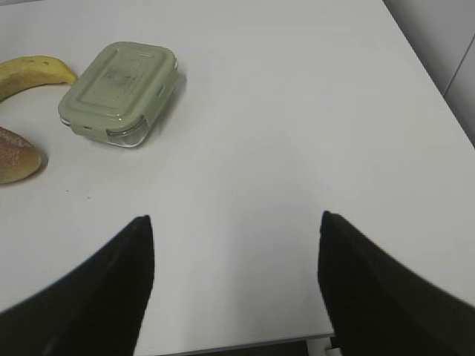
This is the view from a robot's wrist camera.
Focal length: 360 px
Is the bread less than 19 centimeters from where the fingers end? no
